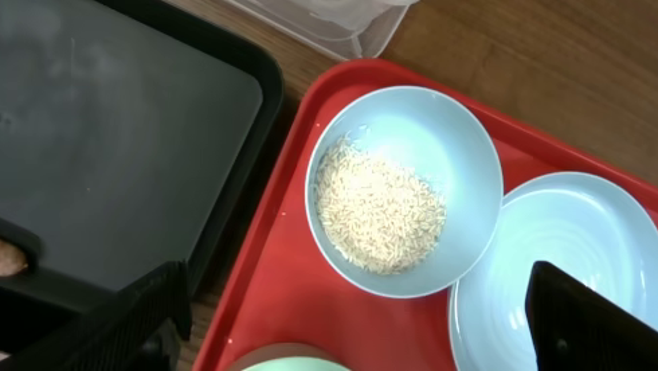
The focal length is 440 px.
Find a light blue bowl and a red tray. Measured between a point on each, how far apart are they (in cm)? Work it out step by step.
Light blue bowl: at (410, 122), depth ≈ 28.6 cm
Red tray: at (290, 303), depth ≈ 27.2 cm
Gap in the image plane ≈ 13.6 cm
Depth gap = 28.6 - 27.2 = 1.4 cm
Straight-line distance = √(gap in the image plane² + depth gap²) = √(13.6² + 1.4²) = 13.7 cm
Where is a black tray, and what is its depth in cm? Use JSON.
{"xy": [22, 304], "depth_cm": 23.4}
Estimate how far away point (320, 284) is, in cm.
27.8
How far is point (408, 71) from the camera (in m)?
0.286
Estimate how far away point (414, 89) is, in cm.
24.9
